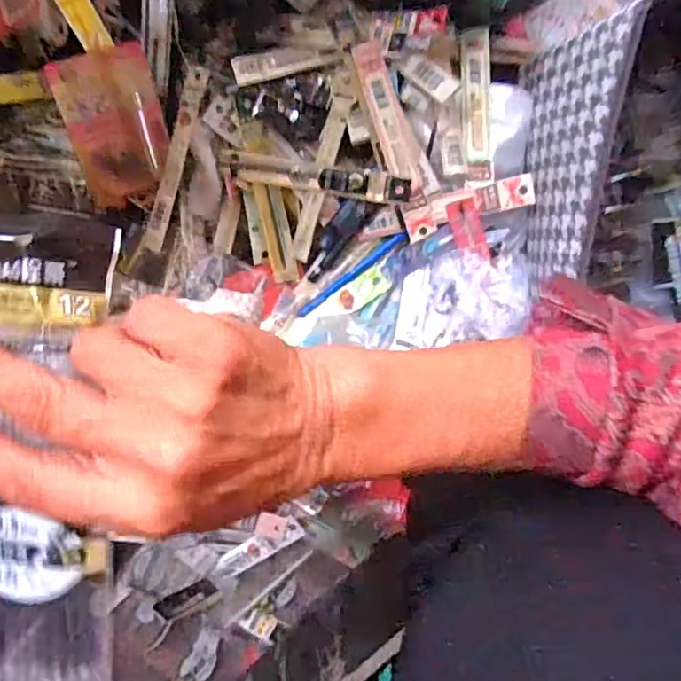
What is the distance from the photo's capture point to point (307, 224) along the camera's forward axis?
0.550m

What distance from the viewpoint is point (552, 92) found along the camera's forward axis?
519 mm

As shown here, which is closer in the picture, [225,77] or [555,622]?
[555,622]

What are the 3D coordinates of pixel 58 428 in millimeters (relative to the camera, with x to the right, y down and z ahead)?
(-88, 28, 183)

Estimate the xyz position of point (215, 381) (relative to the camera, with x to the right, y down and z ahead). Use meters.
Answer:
(-0.040, 0.013, 0.189)

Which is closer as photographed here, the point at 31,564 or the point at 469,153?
the point at 31,564

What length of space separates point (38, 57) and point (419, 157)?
13.74 inches

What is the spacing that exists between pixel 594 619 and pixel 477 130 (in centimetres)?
42.2

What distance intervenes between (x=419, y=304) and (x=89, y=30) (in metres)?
0.380

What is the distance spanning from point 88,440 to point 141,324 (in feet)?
0.133

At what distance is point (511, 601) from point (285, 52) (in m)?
0.468

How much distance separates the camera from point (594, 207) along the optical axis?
444mm

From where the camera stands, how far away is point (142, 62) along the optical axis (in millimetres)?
520

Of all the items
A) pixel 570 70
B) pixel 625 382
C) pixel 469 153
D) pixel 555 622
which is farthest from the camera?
pixel 469 153

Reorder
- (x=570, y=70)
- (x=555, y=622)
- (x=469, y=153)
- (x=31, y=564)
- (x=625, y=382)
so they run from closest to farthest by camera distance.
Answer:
(x=31, y=564) → (x=625, y=382) → (x=555, y=622) → (x=570, y=70) → (x=469, y=153)

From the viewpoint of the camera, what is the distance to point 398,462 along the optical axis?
0.233 m

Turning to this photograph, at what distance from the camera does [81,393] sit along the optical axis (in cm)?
18.7

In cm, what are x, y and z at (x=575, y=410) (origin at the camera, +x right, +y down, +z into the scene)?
(8.6, 2.5, 23.0)

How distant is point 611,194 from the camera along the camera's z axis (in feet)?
1.982

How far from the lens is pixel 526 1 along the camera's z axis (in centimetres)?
56.5

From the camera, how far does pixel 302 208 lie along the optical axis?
0.551 m

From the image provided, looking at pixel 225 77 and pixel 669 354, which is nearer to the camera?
pixel 669 354

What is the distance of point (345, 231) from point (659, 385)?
0.365 m
